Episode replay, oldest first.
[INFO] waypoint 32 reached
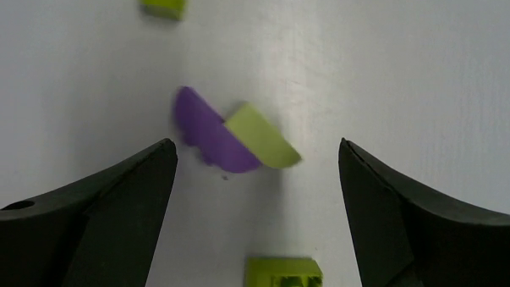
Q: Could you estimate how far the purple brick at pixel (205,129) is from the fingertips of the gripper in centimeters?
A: 4.9 centimetres
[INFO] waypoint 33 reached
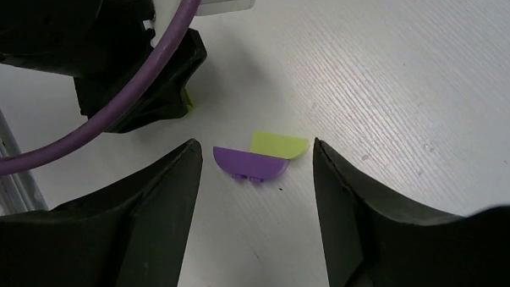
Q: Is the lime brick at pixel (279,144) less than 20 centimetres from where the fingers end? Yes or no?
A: Yes
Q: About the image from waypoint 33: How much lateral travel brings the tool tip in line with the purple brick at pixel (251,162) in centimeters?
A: Left 1.0 centimetres
